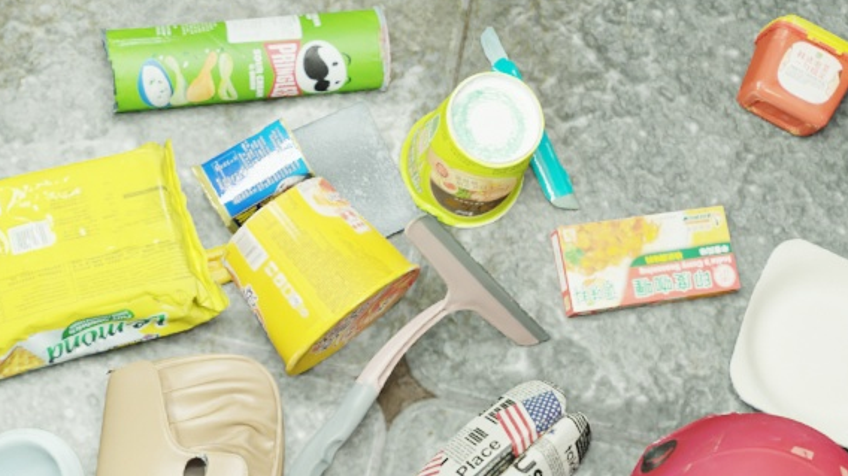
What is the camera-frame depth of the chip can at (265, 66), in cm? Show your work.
Opposite edges: (112, 73), (391, 48)
Real span parallel to the image plane ~ 23.6 cm
Span in the image = sqrt((391 - 112)**2 + (73 - 48)**2) = 280 px
Focal length ~ 1370 px
Depth = focal length * real span / span in the image = 1370 * 23.6 / 280 = 115.5 cm
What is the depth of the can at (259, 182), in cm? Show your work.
Opposite edges: (209, 201), (300, 149)
Real span parallel to the image plane ~ 8.5 cm
Span in the image = sqrt((300 - 209)**2 + (201 - 149)**2) = 105 px
Depth = focal length * real span / span in the image = 1370 * 8.5 / 105 = 110.9 cm
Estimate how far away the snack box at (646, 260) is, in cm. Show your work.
Opposite edges: (557, 272), (731, 246)
Real span parallel to the image plane ~ 15.5 cm
Span in the image = sqrt((731 - 557)**2 + (272 - 246)**2) = 176 px
Depth = focal length * real span / span in the image = 1370 * 15.5 / 176 = 120.7 cm
